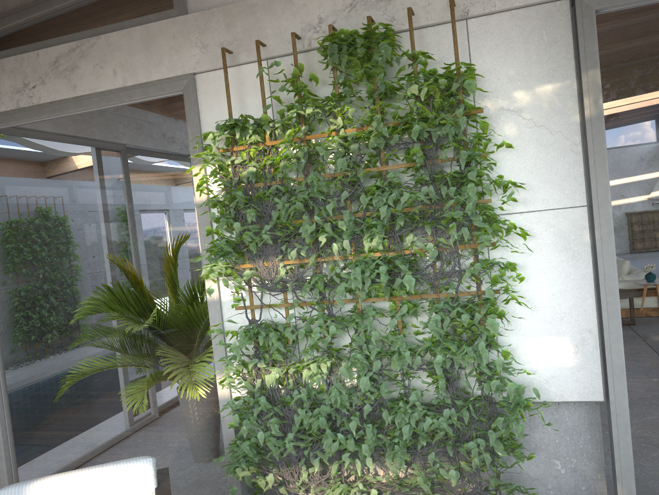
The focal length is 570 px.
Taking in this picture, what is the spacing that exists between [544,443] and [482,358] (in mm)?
617

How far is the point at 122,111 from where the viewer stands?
3.42 meters

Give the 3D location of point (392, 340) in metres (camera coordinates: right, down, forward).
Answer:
(0.31, 0.45, 2.79)

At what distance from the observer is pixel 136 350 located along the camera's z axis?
11.5 ft

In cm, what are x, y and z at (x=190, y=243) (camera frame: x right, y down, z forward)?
(-81, -2, 335)

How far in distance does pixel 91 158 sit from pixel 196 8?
112 centimetres

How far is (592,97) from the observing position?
8.65ft

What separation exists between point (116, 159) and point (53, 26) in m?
0.94

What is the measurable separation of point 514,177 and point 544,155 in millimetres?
168

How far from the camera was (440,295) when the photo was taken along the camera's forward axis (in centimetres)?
278

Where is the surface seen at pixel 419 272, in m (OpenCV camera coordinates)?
(0.45, 0.12, 2.81)

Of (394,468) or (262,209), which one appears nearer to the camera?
(394,468)

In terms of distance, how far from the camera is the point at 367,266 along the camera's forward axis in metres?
2.82

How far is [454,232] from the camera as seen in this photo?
8.90 ft

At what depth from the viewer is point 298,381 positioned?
3.19 m

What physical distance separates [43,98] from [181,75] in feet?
3.15

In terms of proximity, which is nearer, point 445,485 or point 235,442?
point 445,485

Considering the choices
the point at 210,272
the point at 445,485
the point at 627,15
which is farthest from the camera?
the point at 210,272

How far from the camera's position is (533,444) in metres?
2.91

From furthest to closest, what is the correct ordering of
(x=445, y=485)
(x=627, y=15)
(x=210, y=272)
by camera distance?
(x=210, y=272) → (x=445, y=485) → (x=627, y=15)

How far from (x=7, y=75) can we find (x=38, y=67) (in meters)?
0.24

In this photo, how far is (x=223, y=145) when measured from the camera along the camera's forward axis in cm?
322

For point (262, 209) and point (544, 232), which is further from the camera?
point (262, 209)
